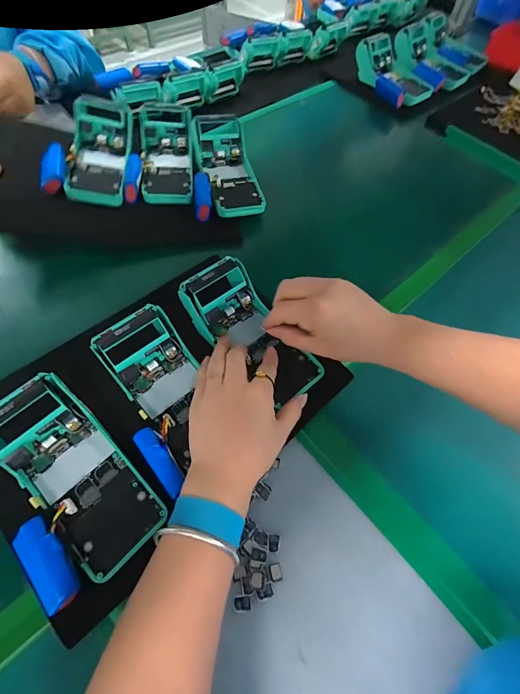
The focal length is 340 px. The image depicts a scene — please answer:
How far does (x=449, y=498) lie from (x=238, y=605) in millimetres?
238

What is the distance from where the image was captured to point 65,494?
0.296 meters

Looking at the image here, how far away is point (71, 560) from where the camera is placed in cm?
26.8

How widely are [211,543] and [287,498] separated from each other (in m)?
0.119

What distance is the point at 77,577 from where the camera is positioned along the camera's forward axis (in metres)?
0.265

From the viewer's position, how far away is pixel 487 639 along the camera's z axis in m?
0.289

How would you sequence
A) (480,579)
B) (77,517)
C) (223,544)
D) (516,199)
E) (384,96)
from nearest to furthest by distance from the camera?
(223,544) < (77,517) < (480,579) < (516,199) < (384,96)

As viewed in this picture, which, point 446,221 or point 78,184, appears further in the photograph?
point 446,221

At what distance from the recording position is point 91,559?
10.71 inches

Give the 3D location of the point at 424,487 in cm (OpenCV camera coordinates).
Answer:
(17.6, 15.0, 36.0)

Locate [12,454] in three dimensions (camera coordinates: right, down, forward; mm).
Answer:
(-210, 91, 285)

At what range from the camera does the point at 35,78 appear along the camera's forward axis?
0.572 meters

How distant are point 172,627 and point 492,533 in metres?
0.321

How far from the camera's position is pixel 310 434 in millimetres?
372

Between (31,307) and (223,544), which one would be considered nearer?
(223,544)

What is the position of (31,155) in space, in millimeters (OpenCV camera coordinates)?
(-328, -274, 481)

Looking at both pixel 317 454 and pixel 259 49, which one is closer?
pixel 317 454

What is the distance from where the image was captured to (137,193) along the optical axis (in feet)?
1.571

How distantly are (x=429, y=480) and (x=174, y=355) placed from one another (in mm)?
305

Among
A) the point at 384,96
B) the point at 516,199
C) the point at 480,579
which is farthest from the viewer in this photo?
the point at 384,96

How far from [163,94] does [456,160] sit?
55.3 cm

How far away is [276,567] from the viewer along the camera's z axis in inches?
12.07

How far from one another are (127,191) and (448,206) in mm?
553
